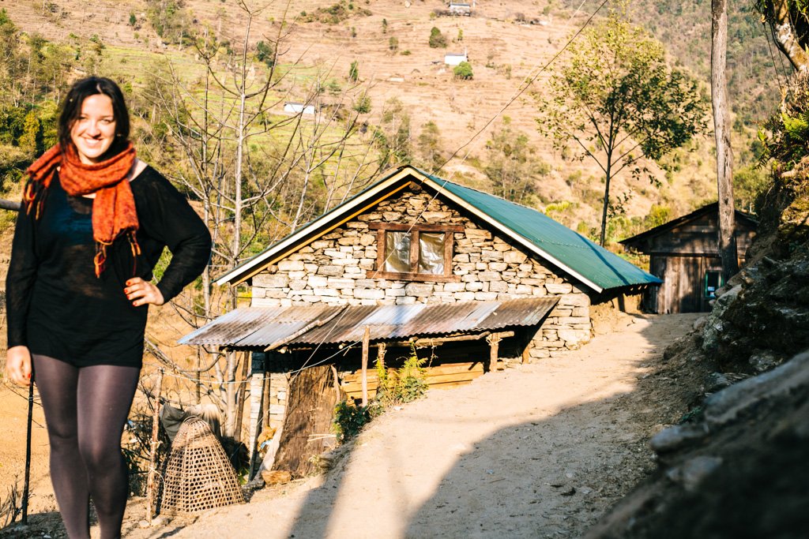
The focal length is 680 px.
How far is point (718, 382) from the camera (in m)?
6.777
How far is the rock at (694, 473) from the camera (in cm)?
176.3
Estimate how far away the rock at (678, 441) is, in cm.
227.3
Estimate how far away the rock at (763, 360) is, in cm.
684.4
